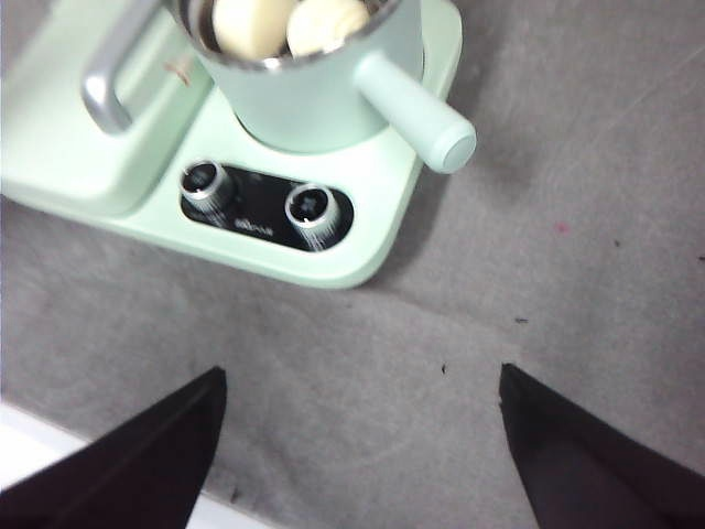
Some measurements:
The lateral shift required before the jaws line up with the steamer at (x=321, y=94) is 25 millimeters left.
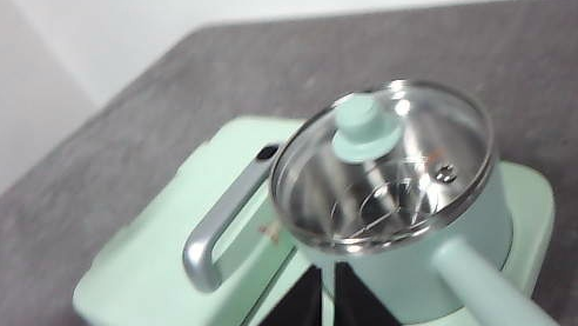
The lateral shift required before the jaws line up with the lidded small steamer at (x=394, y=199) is 46 millimeters right.
